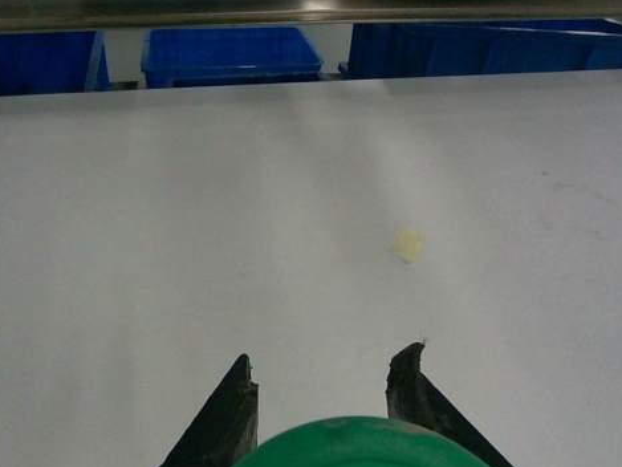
- Guess how far the white table located at 109,256 is from the lens.
- 35.5 centimeters.
- what is distance of the spot at pixel 231,324 to the camera
- 32.5 centimeters.
- Depth to the spot at pixel 181,405, please.
- 28.5 centimeters.
- Would you say the spot at pixel 85,254 sits under 56 centimeters away from the camera?
- Yes.
- How long would a straight line from the white table located at 109,256 to the spot at pixel 181,405 be?
- 12.5 centimeters.
